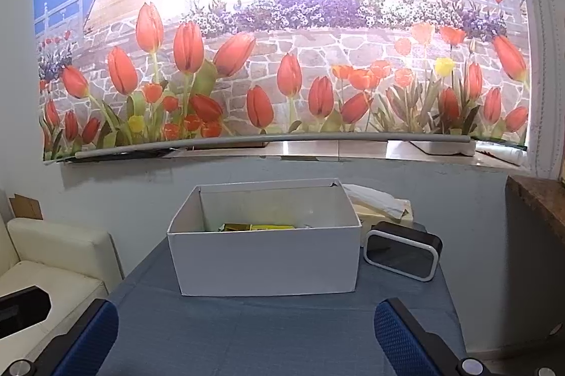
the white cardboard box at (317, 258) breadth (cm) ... 28.1
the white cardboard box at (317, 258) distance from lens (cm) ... 44.4
